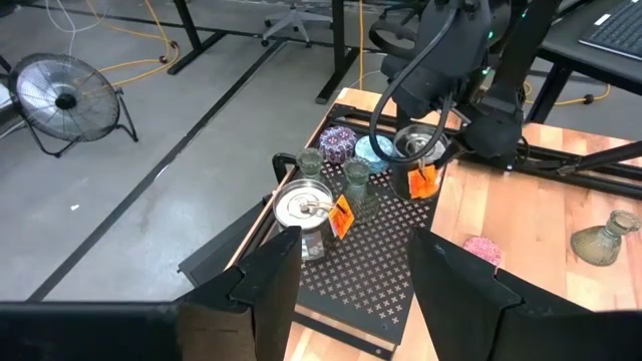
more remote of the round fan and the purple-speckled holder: the round fan
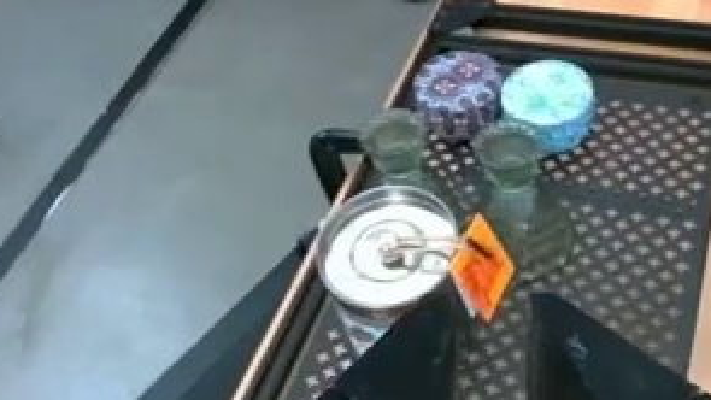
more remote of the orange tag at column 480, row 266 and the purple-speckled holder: the purple-speckled holder
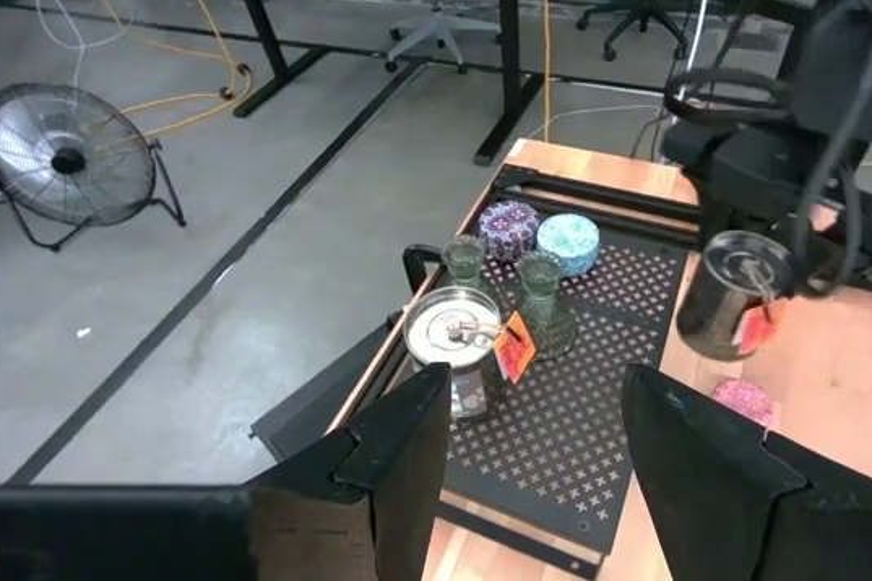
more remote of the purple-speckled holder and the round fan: the round fan
